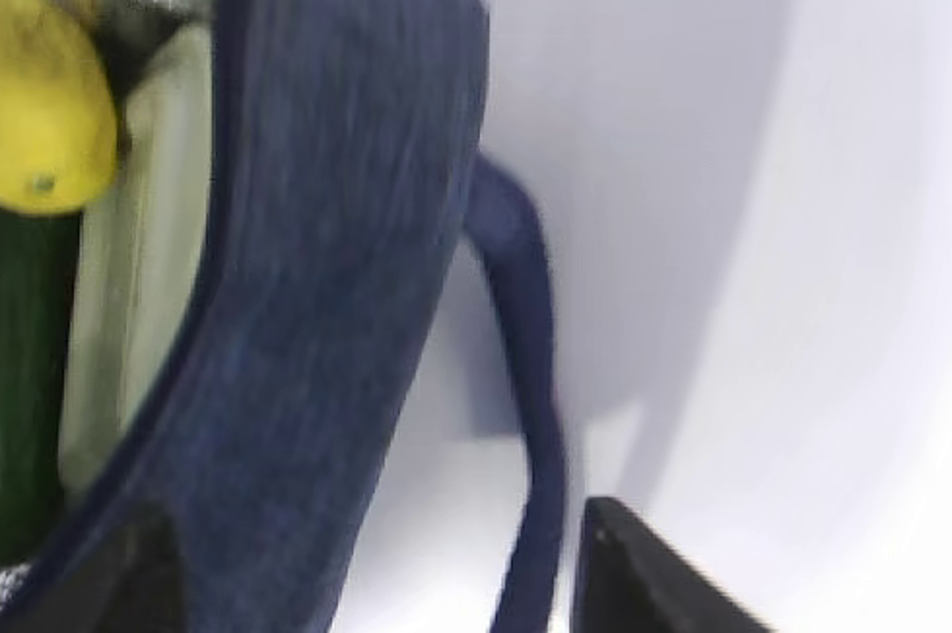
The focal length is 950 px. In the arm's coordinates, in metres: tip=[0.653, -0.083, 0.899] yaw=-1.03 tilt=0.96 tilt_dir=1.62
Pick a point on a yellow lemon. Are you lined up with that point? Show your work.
Yellow lemon: pixel (37, 101)
Spot straight below the gripper: (804, 476)
Error right in the image ≈ -0.163 m
Error up in the image ≈ 0.091 m
Image right, in the arm's axes = (cos(yaw), sin(yaw)) = (cos(-1.03), sin(-1.03)) = (0.515, -0.857)
Image up, in the arm's axes = (-sin(yaw), cos(yaw)) = (0.857, 0.515)
Move = error right × image right + error up × image up = -0.163 × (0.515, -0.857) + 0.091 × (0.857, 0.515) = (-0.006, 0.187) m
Target = tip + move = (0.653, -0.083) + (-0.006, 0.187) = (0.647, 0.104) m
Distance to move = √((-0.006)² + 0.187²) = 0.187 m
Lined up (within 0.02 m)? 0.187 ≥ 0.02, so no
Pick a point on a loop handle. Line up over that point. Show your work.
Loop handle: pixel (531, 439)
Spot straight below the gripper: (804, 476)
Error right in the image ≈ -0.070 m
Error up in the image ≈ 0.001 m
Image right, in the arm's axes = (cos(yaw), sin(yaw)) = (cos(-1.03), sin(-1.03)) = (0.515, -0.857)
Image up, in the arm's axes = (-sin(yaw), cos(yaw)) = (0.857, 0.515)
Move = error right × image right + error up × image up = -0.070 × (0.515, -0.857) + 0.001 × (0.857, 0.515) = (-0.035, 0.061) m
Target = tip + move = (0.653, -0.083) + (-0.035, 0.061) = (0.618, -0.022) m
Distance to move = √((-0.035)² + 0.061²) = 0.070 m
Lined up before moving (within 0.02 m)? 0.070 ≥ 0.02, so no
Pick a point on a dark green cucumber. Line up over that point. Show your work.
Dark green cucumber: pixel (2, 391)
Spot straight below the gripper: (804, 476)
Error right in the image ≈ -0.216 m
Error up in the image ≈ 0.011 m
Image right, in the arm's axes = (cos(yaw), sin(yaw)) = (cos(-1.03), sin(-1.03)) = (0.515, -0.857)
Image up, in the arm's axes = (-sin(yaw), cos(yaw)) = (0.857, 0.515)
Move = error right × image right + error up × image up = -0.216 × (0.515, -0.857) + 0.011 × (0.857, 0.515) = (-0.102, 0.191) m
Target = tip + move = (0.653, -0.083) + (-0.102, 0.191) = (0.551, 0.108) m
Distance to move = √((-0.102)² + 0.191²) = 0.217 m
Lined up before moving (within 0.02 m)? 0.217 ≥ 0.02, so no
